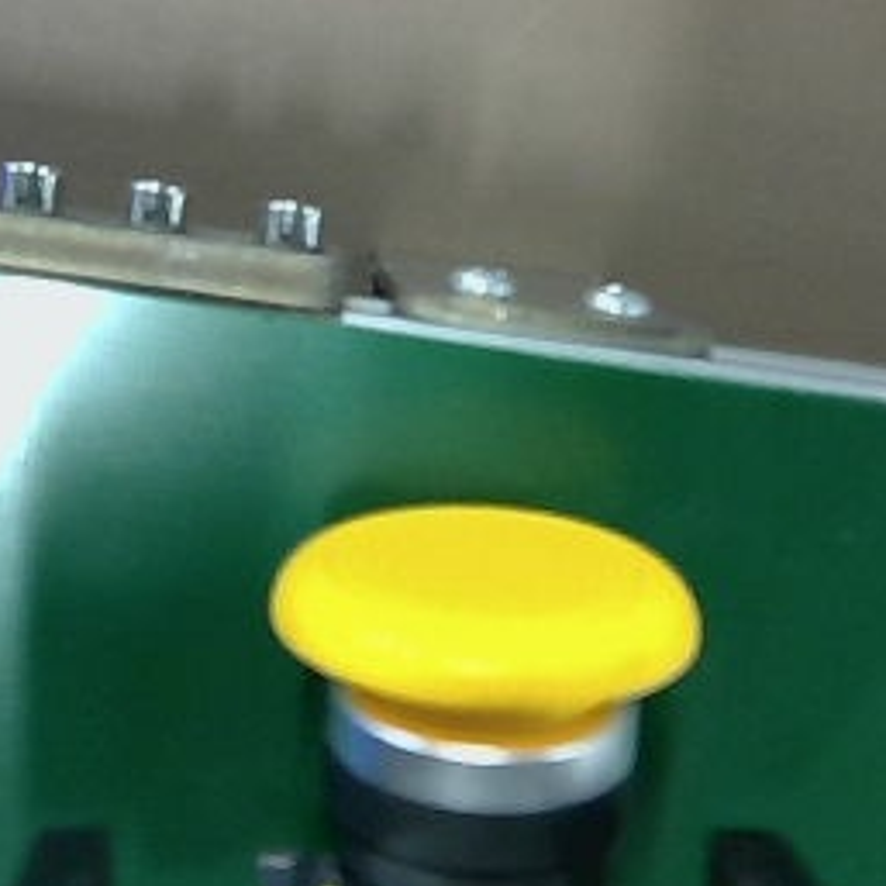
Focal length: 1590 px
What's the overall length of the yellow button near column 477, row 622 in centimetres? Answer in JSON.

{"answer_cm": 4.7}

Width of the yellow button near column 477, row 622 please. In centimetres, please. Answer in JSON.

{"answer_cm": 2.7}

